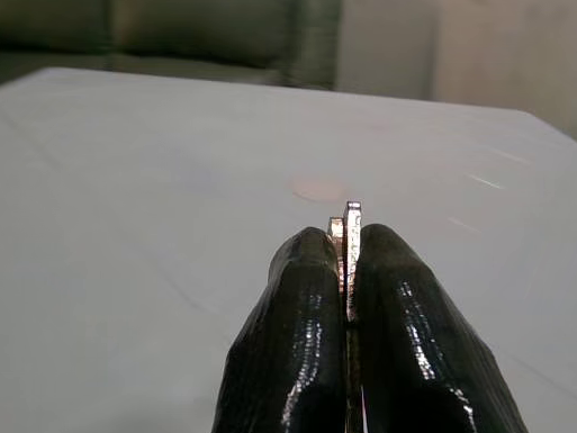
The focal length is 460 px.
Between the surface at (x=99, y=405) and the surface at (x=441, y=304), which is at greater depth? Format: JSON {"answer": "surface at (x=99, y=405)"}
How far does the camera sit from the surface at (x=345, y=276) in m? Format: JSON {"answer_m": 0.09}
Compute the depth of the surface at (x=120, y=186) in camera coordinates. I need it in m. Format: JSON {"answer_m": 0.35}
Depth estimate for the surface at (x=77, y=167), please. I need it in m. Format: JSON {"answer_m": 0.37}
Compute the norm of the vector from the surface at (x=345, y=276) to the surface at (x=172, y=91). I need it in m. Format: JSON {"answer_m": 0.80}
For this image, determine the depth of the surface at (x=172, y=91). I need it in m. Format: JSON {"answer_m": 0.83}
